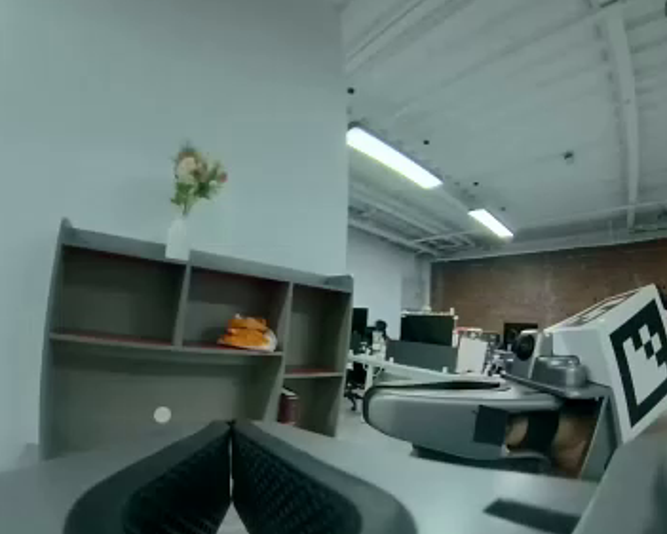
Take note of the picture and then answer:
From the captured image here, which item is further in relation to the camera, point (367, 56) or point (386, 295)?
point (386, 295)

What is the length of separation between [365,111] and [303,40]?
4.716ft

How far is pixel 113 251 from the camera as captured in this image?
1.701 ft

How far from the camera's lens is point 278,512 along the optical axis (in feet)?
0.239

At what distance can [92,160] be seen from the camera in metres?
0.587

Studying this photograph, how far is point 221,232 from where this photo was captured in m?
0.849

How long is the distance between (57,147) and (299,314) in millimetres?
954

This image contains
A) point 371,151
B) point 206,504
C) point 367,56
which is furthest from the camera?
point 371,151

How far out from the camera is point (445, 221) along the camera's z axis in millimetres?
4935

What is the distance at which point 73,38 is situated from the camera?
1.752 ft

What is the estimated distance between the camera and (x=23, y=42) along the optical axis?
417 mm

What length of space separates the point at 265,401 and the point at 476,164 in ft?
11.445

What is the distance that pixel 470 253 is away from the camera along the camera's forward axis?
5.528 meters

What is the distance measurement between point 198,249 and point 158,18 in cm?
93.1

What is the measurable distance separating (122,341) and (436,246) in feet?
18.201

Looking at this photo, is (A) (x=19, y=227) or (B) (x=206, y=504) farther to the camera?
(A) (x=19, y=227)

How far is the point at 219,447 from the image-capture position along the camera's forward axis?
87 millimetres

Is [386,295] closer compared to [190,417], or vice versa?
[190,417]

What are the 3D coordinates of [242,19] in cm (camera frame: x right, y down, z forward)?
(-31.3, -109.9, 100.2)

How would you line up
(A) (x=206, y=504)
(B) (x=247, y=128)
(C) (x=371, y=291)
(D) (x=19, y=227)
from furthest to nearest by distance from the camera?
(C) (x=371, y=291), (B) (x=247, y=128), (D) (x=19, y=227), (A) (x=206, y=504)

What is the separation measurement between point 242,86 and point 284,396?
3.641 feet

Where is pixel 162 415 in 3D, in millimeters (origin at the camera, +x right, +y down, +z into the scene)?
(-465, 440, 664)

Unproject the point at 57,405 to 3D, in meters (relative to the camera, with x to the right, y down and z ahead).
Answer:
(-0.680, 0.376, 0.465)
